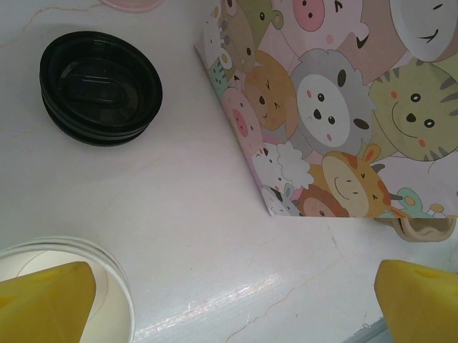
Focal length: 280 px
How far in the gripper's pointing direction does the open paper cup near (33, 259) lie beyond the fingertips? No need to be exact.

4 inches or so.

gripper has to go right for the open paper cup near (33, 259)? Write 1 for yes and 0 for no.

0

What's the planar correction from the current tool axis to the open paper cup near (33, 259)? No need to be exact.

You'd move 6 inches to the left and 3 inches down.

